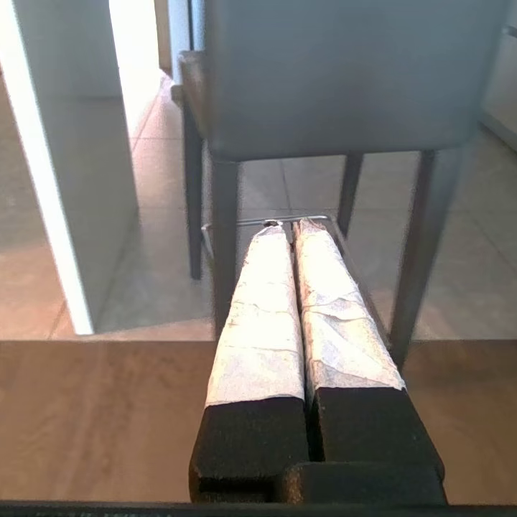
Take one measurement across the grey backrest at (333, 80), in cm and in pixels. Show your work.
Physical span ≈ 35.3 cm
Edge pixels: (206, 80), (487, 80)
Span in the image = 487 - 206 = 281 px
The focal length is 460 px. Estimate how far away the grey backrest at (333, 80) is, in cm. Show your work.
Depth = focal length · physical span / span in the image = 460 · 35.3 / 281 = 57.8 cm
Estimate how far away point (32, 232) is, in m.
1.38
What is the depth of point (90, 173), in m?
1.02
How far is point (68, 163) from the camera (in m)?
0.89
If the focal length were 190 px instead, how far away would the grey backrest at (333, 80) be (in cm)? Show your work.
Depth = focal length · physical span / span in the image = 190 · 35.3 / 281 = 23.9 cm
